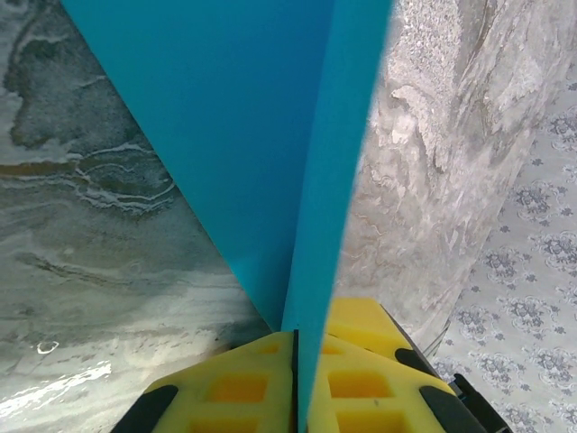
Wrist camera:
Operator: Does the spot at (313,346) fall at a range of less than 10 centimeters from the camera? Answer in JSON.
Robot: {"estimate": true}
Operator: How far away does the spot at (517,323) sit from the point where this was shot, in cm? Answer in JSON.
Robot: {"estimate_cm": 56.6}
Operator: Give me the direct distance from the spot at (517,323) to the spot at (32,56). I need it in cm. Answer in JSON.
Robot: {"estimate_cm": 68.1}
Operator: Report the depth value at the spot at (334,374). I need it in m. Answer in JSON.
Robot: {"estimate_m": 0.069}
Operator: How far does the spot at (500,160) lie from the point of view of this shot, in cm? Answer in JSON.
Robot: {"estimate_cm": 38.7}
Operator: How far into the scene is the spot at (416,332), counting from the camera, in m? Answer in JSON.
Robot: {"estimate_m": 0.424}
